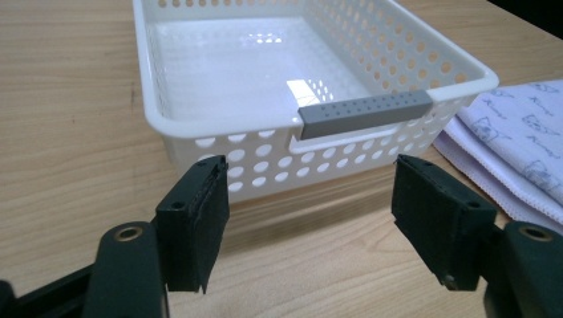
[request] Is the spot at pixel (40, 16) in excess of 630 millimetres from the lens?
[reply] nope
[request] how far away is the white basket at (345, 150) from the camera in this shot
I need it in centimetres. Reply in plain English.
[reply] From where the picture was taken, the white basket at (345, 150) is about 18.7 centimetres away.
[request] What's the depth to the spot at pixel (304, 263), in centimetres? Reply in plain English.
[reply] The distance from the camera to the spot at pixel (304, 263) is 17.2 centimetres.
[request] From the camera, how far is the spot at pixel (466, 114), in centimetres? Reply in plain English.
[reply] The estimated depth of the spot at pixel (466, 114) from the camera is 24.7 centimetres.
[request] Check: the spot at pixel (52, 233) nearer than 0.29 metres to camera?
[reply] yep
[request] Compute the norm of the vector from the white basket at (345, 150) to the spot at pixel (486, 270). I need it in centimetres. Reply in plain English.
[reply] From the white basket at (345, 150) to the spot at pixel (486, 270) it is 12.4 centimetres.
